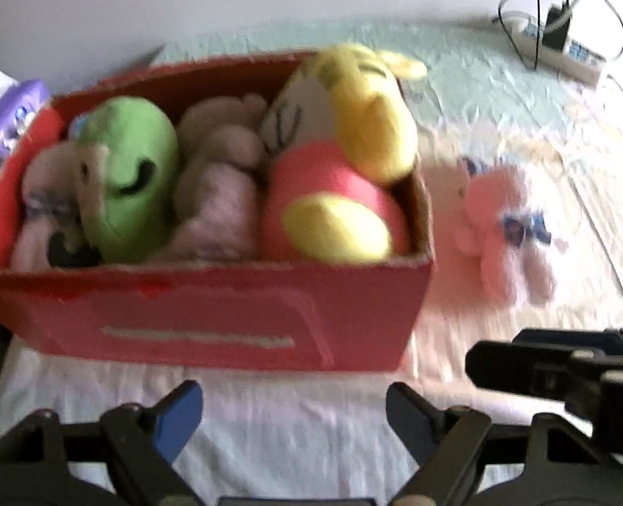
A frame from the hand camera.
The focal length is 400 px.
(1) How far from the red cardboard box @ (200, 320) is the spot at (392, 446)?
Solution: 141 mm.
(2) At what distance from the camera does the red cardboard box @ (200, 320) appear?
Solution: 195 mm.
(3) Looking at this photo, what's the depth of the white power strip @ (560, 51)?
Solution: 460 mm.
(4) How far into the scene is the blue bow @ (507, 229), counting from the camera?
Solution: 266 mm.
